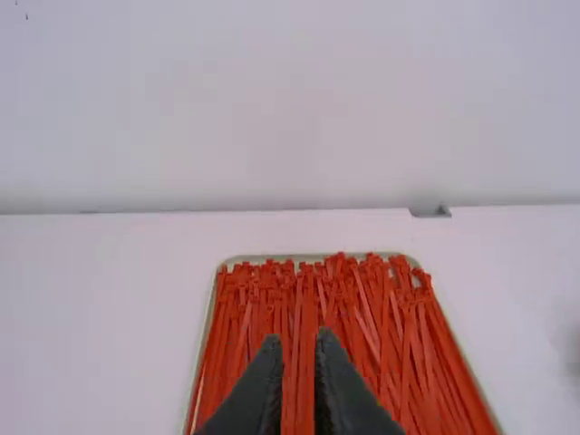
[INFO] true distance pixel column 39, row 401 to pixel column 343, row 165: 0.474 m.
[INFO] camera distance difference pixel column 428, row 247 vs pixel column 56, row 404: 0.197 m.
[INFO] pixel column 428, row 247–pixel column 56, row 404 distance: 0.463 m.
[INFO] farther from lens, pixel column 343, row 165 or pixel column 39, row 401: Pixel column 343, row 165.
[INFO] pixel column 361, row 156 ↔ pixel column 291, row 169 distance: 0.114 m.
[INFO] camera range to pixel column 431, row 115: 0.540 m.
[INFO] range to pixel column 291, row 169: 0.573 m.
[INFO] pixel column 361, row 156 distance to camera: 0.568 m.
